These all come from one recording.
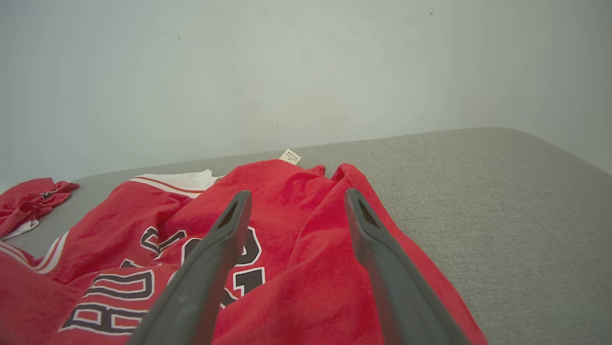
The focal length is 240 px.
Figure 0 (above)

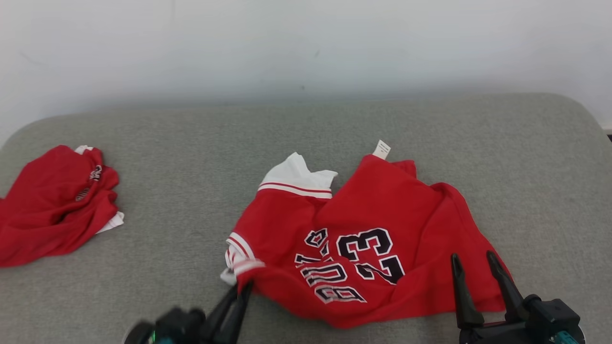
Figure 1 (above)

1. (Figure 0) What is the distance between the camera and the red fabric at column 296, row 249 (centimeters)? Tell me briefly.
Around 20.4 cm.
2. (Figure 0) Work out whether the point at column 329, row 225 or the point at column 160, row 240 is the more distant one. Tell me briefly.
The point at column 160, row 240, I'd say.
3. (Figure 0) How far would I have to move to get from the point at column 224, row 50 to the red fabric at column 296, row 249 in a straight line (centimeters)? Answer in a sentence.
That's roughly 54.5 cm.
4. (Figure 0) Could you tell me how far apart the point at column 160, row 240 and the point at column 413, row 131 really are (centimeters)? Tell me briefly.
Around 59.7 cm.
